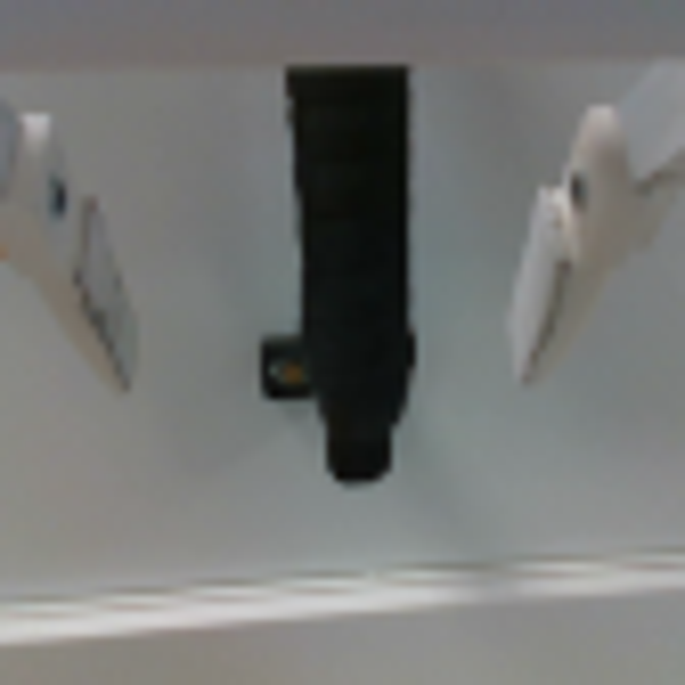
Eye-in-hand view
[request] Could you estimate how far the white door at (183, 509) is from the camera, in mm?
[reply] 331 millimetres
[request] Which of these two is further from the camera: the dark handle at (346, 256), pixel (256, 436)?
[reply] pixel (256, 436)
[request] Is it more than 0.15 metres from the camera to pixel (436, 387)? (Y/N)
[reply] Y
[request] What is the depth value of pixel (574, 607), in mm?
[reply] 364 millimetres
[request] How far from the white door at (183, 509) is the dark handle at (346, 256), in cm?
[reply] 15.8 centimetres
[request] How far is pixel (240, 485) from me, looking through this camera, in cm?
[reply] 33.0 centimetres
